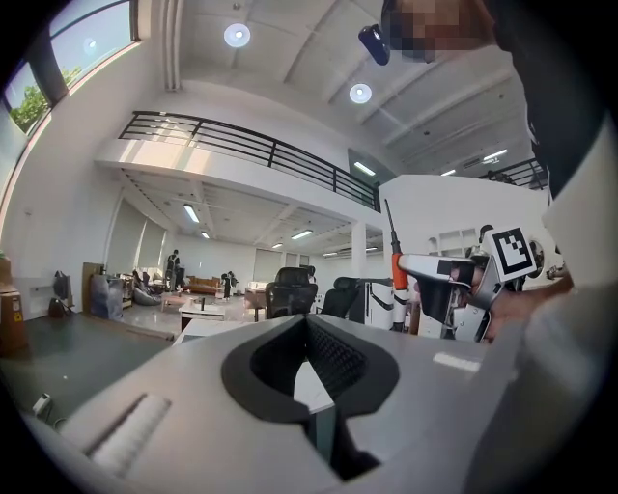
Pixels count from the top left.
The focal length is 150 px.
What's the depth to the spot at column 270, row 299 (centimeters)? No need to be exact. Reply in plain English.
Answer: Maybe 125 cm.
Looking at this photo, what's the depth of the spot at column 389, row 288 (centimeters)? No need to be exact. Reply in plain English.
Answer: Maybe 219 cm.
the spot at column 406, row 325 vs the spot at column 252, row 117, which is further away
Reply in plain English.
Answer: That would be the spot at column 252, row 117.
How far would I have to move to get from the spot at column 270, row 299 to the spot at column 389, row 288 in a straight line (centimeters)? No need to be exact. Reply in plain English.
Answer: Just about 197 cm.
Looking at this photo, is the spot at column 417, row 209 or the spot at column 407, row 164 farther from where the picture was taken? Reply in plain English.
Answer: That would be the spot at column 407, row 164.
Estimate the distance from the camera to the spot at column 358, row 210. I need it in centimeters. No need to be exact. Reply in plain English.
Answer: It's 331 cm away.
